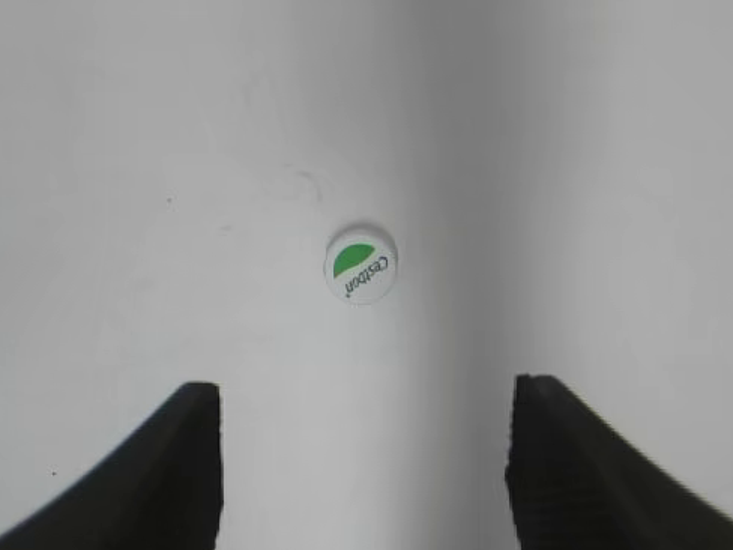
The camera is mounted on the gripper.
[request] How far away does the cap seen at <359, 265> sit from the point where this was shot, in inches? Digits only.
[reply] 11.8
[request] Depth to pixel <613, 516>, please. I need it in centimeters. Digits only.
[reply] 7.9
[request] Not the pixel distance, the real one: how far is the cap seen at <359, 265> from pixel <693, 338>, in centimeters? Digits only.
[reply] 14.6
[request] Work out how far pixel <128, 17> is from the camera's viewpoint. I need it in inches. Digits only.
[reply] 11.5
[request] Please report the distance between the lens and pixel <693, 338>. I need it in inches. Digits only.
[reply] 12.4
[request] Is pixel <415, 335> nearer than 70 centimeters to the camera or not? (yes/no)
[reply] yes
